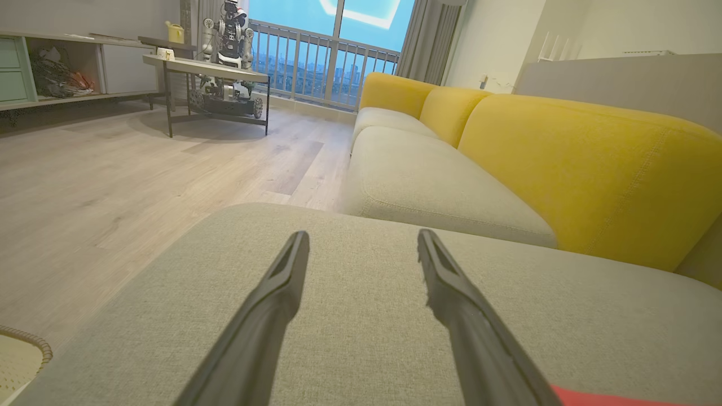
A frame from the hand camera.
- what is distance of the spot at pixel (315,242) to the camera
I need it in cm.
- The spot at pixel (315,242) sits about 39 centimeters away.
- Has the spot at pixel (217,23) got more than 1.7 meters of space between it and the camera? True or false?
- true
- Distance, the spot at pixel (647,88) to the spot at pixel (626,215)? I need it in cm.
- Just about 63 centimeters.
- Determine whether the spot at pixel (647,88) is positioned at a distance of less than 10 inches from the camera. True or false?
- false
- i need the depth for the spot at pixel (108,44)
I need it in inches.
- I'd say 69 inches.
